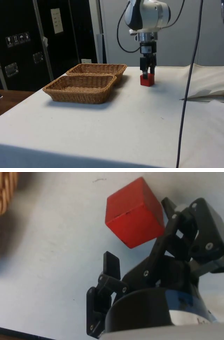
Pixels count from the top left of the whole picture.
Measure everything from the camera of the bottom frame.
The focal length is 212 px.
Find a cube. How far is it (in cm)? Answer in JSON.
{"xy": [134, 212], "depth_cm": 20.3}
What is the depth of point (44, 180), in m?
0.244
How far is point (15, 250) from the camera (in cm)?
33.9
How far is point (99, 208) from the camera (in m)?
0.271
